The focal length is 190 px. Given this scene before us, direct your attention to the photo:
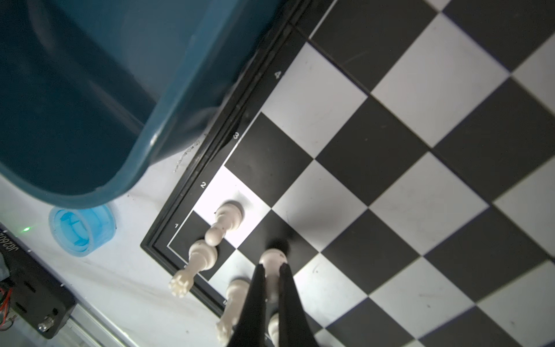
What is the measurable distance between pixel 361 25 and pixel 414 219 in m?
0.087

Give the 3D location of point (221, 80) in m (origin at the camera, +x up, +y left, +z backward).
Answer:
(0.034, 0.021, -0.085)

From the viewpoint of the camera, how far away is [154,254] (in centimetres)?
13.4

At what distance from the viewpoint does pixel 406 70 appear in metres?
0.082

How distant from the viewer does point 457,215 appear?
9.0 cm

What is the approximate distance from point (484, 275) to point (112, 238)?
0.254m

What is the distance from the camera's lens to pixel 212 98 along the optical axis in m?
0.090

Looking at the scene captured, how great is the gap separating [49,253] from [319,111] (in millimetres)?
285

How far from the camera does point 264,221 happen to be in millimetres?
112

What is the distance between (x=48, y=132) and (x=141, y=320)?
18.0 centimetres

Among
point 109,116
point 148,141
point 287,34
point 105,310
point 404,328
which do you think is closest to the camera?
point 148,141

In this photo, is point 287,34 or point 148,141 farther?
point 287,34

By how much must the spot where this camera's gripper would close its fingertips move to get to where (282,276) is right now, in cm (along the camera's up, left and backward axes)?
(0.6, -0.6, 1.2)

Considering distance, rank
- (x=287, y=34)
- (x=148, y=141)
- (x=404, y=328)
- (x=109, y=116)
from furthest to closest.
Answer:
(x=109, y=116) → (x=404, y=328) → (x=287, y=34) → (x=148, y=141)

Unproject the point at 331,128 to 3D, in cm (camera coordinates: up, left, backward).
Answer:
(1.6, -3.0, -9.3)

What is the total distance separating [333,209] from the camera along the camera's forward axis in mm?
102

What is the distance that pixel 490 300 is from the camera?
9.6cm

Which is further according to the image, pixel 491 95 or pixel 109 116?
pixel 109 116

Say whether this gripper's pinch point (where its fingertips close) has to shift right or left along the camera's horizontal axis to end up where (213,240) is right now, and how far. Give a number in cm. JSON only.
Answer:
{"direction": "left", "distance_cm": 2.6}

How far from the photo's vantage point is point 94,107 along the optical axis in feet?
0.422

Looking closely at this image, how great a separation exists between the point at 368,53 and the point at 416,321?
0.133 meters

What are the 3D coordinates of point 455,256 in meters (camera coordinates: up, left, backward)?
(-0.042, -0.091, -0.094)

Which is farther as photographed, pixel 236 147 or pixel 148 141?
pixel 236 147

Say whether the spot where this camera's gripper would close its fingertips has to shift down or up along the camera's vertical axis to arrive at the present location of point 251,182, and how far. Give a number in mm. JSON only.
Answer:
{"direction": "up", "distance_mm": 41}

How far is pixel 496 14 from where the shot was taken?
2.85 inches

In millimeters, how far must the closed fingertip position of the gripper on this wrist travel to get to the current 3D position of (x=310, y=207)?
38

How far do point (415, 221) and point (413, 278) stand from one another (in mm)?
31
